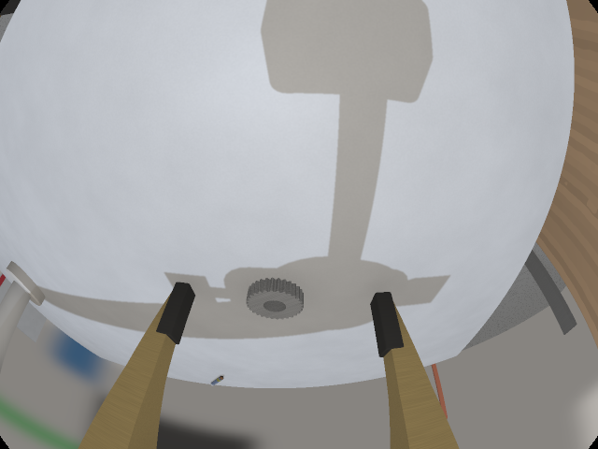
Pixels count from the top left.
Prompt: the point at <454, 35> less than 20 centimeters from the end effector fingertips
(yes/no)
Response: Yes

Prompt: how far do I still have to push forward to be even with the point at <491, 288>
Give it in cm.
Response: 1 centimeter

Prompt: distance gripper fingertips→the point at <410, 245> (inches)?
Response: 3 inches

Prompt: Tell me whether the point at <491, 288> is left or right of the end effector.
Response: Right

